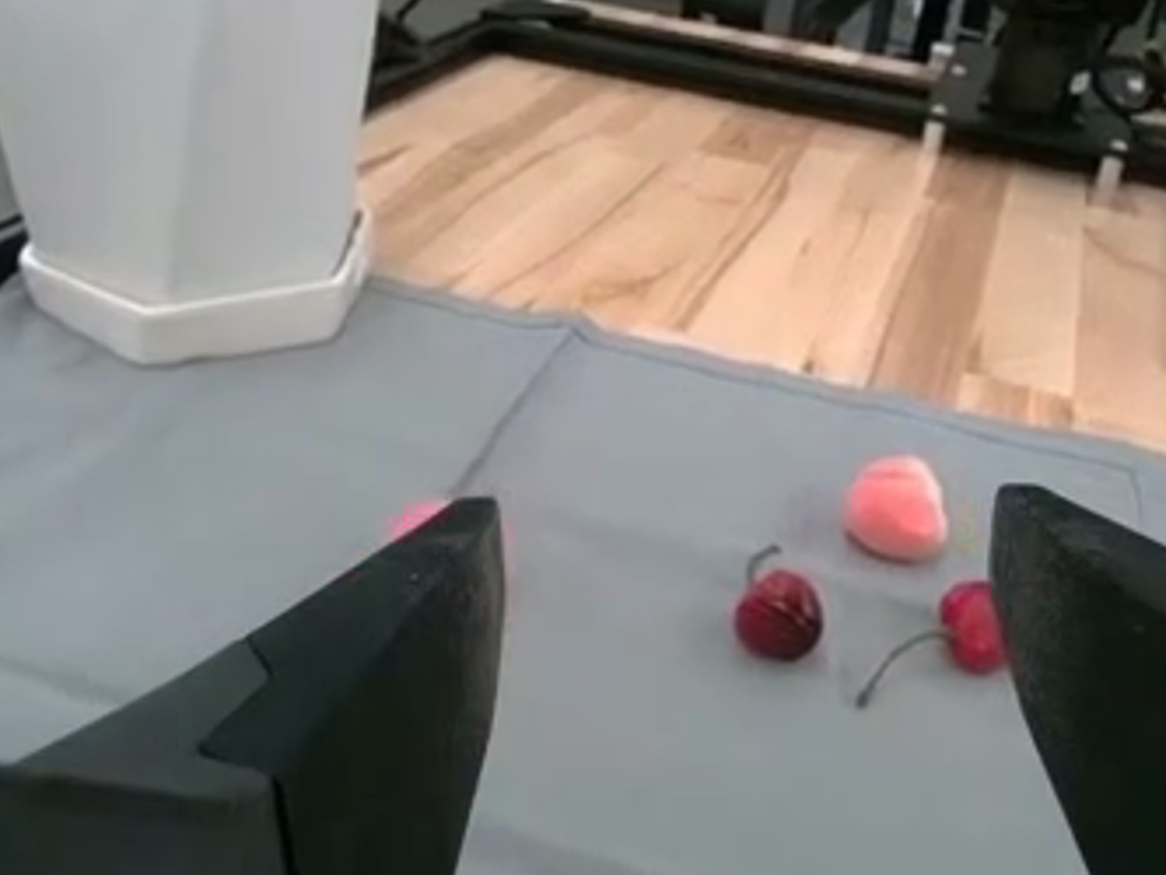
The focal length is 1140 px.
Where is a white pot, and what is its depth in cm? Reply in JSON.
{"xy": [180, 82], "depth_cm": 35.1}
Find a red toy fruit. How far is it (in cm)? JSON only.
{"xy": [779, 610], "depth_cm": 30.3}
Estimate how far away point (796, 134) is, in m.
0.71
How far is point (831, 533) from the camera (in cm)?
36.0
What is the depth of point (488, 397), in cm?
41.0
